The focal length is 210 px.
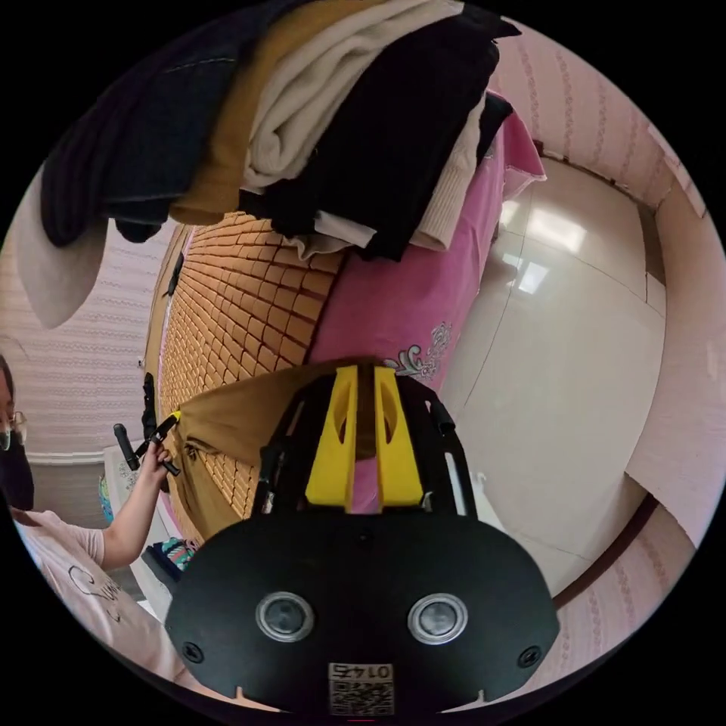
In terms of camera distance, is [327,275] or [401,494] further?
[327,275]

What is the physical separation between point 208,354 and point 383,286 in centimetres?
44.5

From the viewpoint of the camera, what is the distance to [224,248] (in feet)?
1.42

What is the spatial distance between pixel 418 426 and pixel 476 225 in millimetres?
277

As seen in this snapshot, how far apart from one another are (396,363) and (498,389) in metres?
0.62

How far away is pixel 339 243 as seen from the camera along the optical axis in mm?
225

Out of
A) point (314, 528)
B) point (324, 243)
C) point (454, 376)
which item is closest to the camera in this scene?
point (314, 528)

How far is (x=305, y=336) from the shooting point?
0.26 m

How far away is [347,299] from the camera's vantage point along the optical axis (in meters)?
0.23

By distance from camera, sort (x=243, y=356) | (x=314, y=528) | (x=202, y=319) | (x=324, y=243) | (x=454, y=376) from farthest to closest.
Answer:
(x=454, y=376), (x=202, y=319), (x=243, y=356), (x=324, y=243), (x=314, y=528)

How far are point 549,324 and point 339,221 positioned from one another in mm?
799

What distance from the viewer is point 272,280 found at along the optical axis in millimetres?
298

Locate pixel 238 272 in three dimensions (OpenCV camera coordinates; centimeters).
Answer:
(-25.2, -19.7, 36.9)

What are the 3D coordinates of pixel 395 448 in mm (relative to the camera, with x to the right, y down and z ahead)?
(12, 29, 74)

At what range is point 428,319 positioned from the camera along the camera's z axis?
0.776 feet

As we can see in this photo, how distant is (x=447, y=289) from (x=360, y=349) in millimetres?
128

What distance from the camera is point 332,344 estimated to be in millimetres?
246

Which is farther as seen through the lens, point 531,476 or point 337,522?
point 531,476

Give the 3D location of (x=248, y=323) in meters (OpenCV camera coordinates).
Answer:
(-0.194, -0.078, 0.331)

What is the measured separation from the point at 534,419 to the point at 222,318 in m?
0.97

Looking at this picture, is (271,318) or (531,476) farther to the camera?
(531,476)

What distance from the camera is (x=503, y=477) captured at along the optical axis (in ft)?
2.06

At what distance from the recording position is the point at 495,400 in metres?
0.67
